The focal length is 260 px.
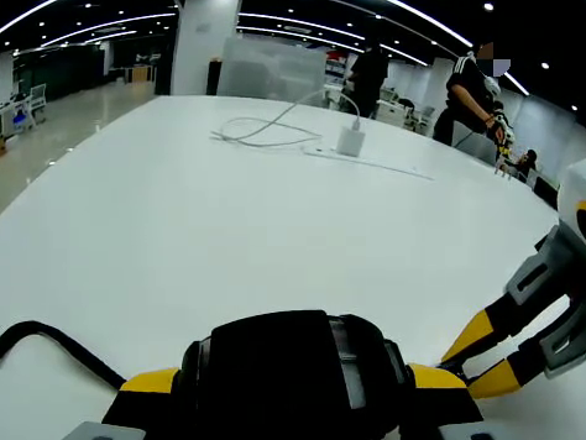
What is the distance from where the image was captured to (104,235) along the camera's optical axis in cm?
20.2

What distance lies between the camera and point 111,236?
20.3 centimetres

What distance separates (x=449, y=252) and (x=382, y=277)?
0.430ft

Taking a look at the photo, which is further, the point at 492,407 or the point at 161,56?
the point at 161,56

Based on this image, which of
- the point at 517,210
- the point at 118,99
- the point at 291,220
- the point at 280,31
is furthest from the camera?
the point at 280,31

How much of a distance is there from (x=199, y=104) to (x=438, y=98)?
617.3cm

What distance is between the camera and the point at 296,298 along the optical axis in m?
0.189

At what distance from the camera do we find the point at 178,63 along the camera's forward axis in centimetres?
348.5

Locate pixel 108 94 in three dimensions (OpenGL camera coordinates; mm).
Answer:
(-3454, 2484, -3596)

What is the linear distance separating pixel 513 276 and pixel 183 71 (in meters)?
4.723

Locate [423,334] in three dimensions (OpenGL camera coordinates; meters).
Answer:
(0.106, -0.090, -0.178)

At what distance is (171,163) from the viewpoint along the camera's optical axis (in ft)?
1.134

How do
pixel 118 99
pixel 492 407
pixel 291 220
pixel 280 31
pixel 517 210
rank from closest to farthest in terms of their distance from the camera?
pixel 492 407
pixel 291 220
pixel 517 210
pixel 118 99
pixel 280 31

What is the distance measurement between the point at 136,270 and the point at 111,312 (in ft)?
0.143

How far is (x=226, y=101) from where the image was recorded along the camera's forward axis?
2.718 ft

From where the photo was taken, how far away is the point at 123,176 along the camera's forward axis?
11.72 inches

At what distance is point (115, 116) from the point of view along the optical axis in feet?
9.212

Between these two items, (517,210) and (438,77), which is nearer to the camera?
(517,210)

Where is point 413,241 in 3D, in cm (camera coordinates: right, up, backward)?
(14.5, -2.3, -29.0)

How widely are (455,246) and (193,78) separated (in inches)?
179.83

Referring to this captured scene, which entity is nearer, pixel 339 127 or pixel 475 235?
pixel 475 235

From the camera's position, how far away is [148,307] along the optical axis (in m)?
0.155

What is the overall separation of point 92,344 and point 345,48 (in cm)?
652.9
